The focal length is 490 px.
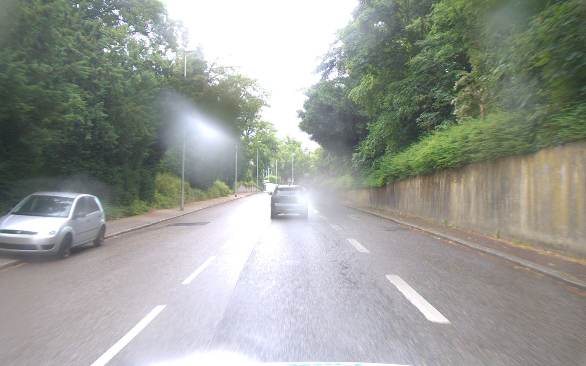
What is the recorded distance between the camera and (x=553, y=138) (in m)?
11.3

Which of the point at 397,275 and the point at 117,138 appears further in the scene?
the point at 117,138

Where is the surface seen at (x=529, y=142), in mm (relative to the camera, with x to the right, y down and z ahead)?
(5798, -896, 12300)

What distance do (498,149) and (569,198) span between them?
346cm

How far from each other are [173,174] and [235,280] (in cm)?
3494

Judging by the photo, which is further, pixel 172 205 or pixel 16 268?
pixel 172 205

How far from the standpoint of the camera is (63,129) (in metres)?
14.8

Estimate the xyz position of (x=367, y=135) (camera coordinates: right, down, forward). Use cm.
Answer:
(587, -354, 4149)

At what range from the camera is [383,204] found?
32.0m

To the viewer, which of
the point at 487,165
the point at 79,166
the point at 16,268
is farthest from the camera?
the point at 79,166

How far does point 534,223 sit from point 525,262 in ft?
8.62

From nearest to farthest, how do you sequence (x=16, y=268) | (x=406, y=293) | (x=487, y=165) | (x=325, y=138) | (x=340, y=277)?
(x=406, y=293) < (x=340, y=277) < (x=16, y=268) < (x=487, y=165) < (x=325, y=138)

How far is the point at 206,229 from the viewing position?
64.3 feet

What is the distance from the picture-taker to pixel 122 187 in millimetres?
23798

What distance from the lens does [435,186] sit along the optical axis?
819 inches

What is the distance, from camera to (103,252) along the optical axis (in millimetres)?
13221

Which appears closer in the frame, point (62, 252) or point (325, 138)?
point (62, 252)

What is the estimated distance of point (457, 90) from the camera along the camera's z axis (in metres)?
23.4

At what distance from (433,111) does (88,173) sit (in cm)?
1576

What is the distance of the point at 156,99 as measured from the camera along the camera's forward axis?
93.6 feet

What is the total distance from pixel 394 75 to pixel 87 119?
55.8 feet

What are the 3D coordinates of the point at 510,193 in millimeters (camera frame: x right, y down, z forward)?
(5850, 356, 13550)

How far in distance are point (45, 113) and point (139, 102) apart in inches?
379
